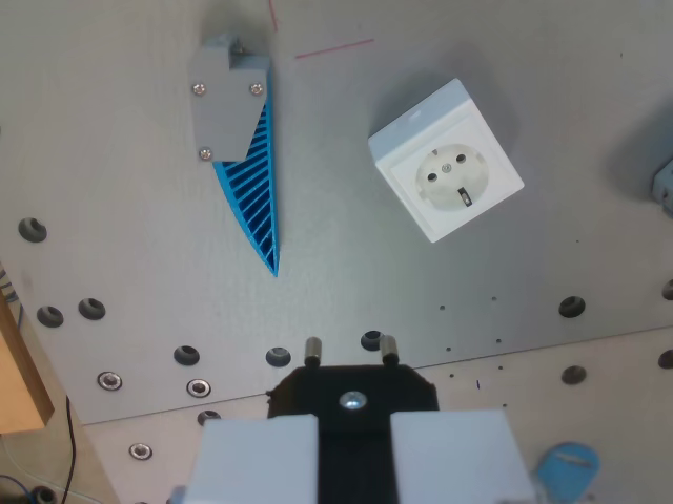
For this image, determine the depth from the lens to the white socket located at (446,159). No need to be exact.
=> 14 inches
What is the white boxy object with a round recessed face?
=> A power socket
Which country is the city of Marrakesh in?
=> Marrakesh is in Morocco.
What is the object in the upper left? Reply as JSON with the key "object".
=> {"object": "blue ribbed wedge with a grey mount"}
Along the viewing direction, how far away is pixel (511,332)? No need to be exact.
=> 18 inches
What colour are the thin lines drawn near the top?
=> Red or pink
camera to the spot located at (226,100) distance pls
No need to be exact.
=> 13 inches
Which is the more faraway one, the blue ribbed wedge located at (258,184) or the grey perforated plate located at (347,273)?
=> The grey perforated plate
